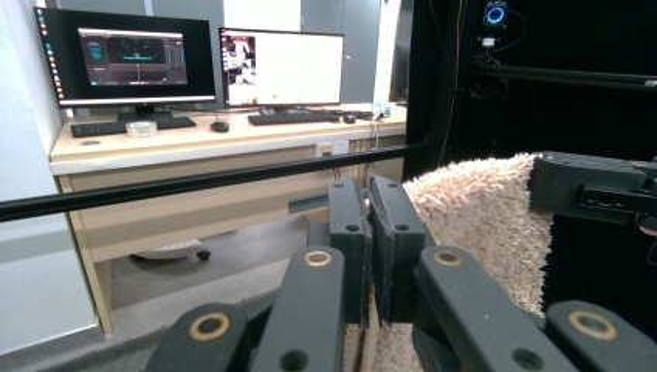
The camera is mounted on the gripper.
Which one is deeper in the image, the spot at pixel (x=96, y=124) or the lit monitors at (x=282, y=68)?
the lit monitors at (x=282, y=68)
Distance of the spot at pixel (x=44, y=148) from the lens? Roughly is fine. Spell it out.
three feet
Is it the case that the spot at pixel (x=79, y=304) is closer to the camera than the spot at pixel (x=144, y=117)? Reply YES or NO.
YES
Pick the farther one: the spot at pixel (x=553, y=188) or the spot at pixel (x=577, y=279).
the spot at pixel (x=577, y=279)
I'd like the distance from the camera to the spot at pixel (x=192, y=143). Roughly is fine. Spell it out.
four feet
